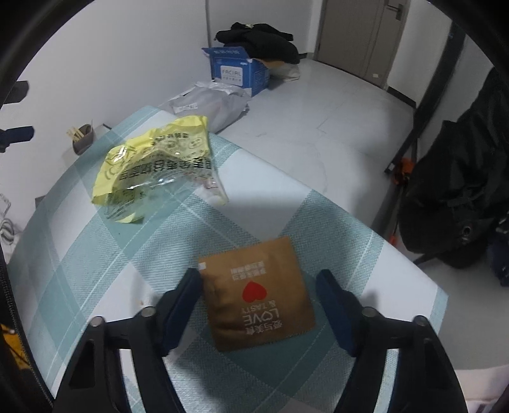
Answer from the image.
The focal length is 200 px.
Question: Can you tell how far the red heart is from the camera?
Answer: About 4 inches

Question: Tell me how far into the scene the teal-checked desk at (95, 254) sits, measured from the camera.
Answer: About 5 inches

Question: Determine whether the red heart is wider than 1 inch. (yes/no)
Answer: No

